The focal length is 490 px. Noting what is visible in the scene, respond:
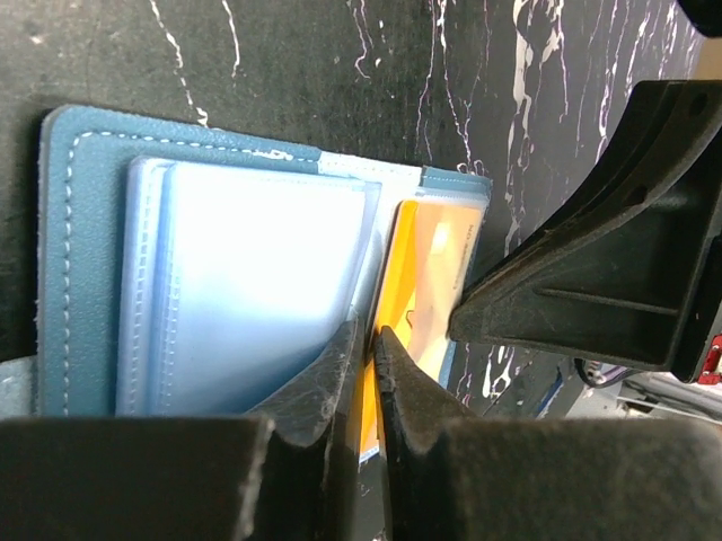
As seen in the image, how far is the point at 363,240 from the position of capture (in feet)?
0.442

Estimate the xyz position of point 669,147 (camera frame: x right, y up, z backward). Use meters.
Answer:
(0.102, 0.041, -0.158)

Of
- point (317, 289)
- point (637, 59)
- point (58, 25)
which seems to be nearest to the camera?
point (58, 25)

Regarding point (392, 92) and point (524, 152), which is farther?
point (524, 152)

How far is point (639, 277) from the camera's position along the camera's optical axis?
0.175m

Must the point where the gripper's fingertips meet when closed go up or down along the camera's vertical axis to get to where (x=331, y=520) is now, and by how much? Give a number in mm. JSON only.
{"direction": "down", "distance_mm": 21}

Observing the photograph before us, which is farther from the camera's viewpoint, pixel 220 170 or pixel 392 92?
pixel 392 92

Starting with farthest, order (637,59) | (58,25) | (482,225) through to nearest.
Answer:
1. (637,59)
2. (482,225)
3. (58,25)

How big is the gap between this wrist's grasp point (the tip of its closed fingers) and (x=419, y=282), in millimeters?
26

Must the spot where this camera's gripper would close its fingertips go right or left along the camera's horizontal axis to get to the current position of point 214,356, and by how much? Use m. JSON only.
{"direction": "left", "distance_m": 0.033}

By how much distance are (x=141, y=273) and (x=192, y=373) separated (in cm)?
2.5

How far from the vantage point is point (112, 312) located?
0.088 metres

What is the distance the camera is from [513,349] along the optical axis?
0.286m

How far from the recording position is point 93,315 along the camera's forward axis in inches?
3.37

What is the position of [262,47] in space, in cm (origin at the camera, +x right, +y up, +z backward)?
(-2.0, 4.6, -10.2)

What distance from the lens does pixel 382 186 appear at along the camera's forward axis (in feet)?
0.450

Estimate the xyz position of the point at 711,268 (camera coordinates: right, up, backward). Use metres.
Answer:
(0.117, 0.001, -0.158)

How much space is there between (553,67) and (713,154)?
9.4cm

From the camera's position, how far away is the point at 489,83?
18.1cm

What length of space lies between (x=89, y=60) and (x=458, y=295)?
142 mm

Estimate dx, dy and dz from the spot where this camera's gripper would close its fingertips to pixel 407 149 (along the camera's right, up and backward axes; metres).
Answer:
(0.013, 0.057, -0.002)

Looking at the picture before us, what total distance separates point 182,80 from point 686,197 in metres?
0.157

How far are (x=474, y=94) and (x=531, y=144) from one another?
66 millimetres

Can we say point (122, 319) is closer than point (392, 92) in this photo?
Yes

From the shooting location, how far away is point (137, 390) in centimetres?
9.4

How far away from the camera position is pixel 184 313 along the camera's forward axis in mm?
97

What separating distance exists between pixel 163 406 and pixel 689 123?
0.567 feet
